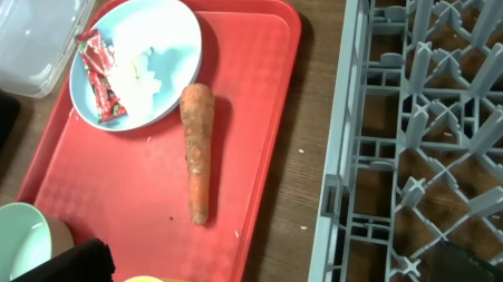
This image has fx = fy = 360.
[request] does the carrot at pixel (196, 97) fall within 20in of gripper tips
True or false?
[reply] true
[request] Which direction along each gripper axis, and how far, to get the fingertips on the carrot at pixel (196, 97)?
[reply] left by 3.0in, then down by 2.3in, then forward by 11.0in
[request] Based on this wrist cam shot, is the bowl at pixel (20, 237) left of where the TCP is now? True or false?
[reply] true
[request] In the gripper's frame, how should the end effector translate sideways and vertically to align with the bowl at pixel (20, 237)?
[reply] left by 11.3in, then down by 8.6in
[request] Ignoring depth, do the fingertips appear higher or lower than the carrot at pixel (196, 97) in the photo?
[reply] lower
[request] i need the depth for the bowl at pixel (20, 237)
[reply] about 16.3in
